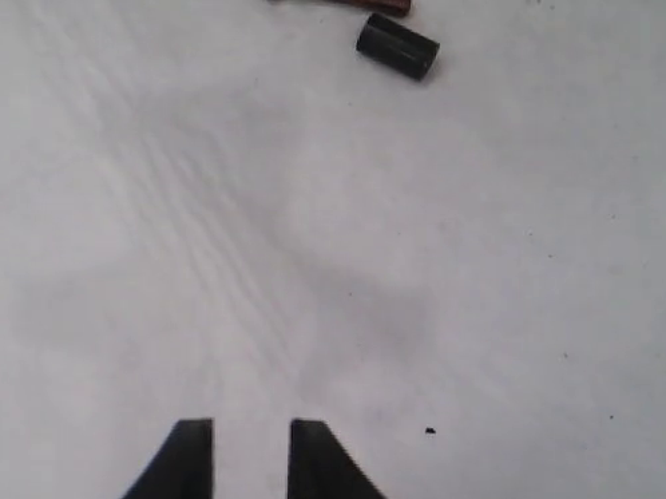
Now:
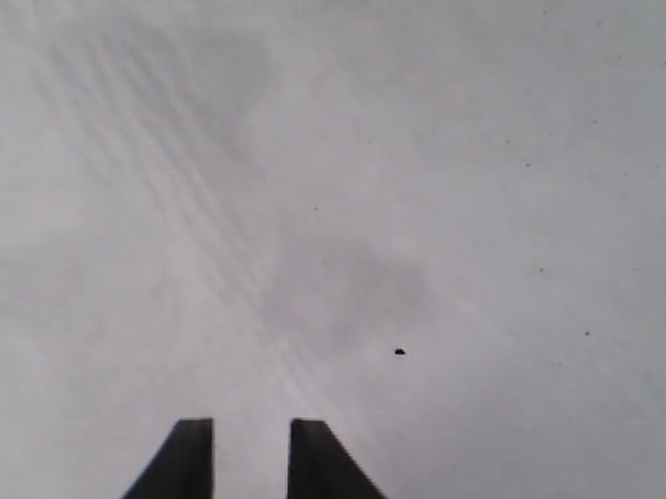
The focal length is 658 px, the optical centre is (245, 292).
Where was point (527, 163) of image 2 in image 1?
[546, 249]
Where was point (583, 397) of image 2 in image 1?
[605, 479]
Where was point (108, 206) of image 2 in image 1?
[150, 286]
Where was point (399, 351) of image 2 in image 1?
[424, 429]
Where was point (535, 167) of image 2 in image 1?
[554, 253]
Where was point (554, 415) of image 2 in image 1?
[577, 496]
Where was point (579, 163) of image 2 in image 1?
[596, 249]
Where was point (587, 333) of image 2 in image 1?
[608, 415]
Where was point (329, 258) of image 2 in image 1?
[356, 337]
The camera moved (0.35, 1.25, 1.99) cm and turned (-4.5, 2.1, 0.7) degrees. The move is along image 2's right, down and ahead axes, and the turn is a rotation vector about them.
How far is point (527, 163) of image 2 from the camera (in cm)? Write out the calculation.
Match in image 1: (546, 249)
Lens distortion: small
Corrected for the turn = (546, 249) rotated by (4.5, -2.1, -0.7) degrees = (519, 194)
Shift in y = 194 − 163 = 31 px
Pixels from centre = 194 − 292 = -98 px
Depth = (focal length × move down − pixels from centre × move ahead) / shift = (658 × 1.25 − (-98) × 1.99) / 31 = (822.5 − (-195.02)) / 31 = 1017.52 / 31 = 32.8 cm
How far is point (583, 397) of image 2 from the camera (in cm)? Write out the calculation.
Match in image 1: (605, 479)
Lens distortion: small
Corrected for the turn = (605, 479) rotated by (4.5, -2.1, -0.7) degrees = (570, 417)
Shift in y = 417 − 397 = 20 px
Pixels from centre = 417 − 292 = 125 px
Depth = (focal length × move down − pixels from centre × move ahead) / shift = (658 × 1.25 − 125 × 1.99) / 20 = (822.5 − 248.75) / 20 = 573.75 / 20 = 28.7 cm
